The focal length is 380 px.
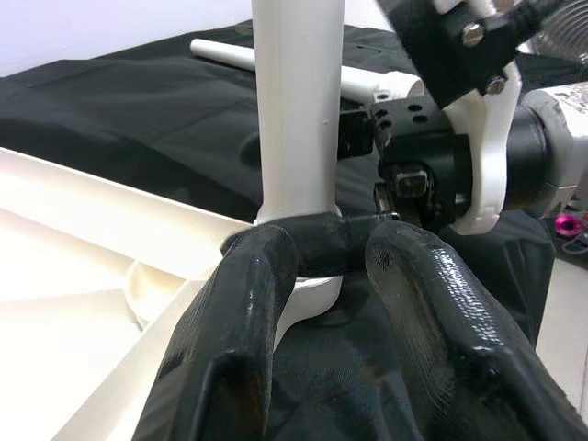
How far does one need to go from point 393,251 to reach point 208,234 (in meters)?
0.167

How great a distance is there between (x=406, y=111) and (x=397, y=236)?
0.108 metres

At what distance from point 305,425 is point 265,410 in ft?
0.384

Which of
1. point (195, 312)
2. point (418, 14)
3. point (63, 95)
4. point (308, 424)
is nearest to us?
point (195, 312)

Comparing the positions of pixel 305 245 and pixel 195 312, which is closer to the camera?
pixel 195 312

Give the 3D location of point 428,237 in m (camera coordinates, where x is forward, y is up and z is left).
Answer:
(0.079, -0.004, -0.027)

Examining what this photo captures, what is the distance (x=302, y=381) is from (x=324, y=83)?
0.456 ft

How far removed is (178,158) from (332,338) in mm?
209

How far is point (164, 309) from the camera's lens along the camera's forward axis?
0.575ft

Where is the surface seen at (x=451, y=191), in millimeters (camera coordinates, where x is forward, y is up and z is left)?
(157, 12, -63)

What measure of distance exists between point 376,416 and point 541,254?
6.66 inches

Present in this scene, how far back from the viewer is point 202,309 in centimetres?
6.4

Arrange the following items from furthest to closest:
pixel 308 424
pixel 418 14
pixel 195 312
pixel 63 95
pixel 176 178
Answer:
1. pixel 63 95
2. pixel 176 178
3. pixel 308 424
4. pixel 418 14
5. pixel 195 312

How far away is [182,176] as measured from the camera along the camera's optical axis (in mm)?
306

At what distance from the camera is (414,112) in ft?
0.560

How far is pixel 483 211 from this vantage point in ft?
0.516

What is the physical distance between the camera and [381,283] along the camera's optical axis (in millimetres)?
88

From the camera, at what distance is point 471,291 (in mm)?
63

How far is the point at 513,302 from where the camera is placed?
237mm

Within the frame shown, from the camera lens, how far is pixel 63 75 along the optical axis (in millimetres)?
452

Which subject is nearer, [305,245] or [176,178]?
[305,245]

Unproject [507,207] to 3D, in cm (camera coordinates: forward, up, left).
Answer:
(17.5, 0.6, -9.7)

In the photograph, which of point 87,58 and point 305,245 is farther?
point 87,58
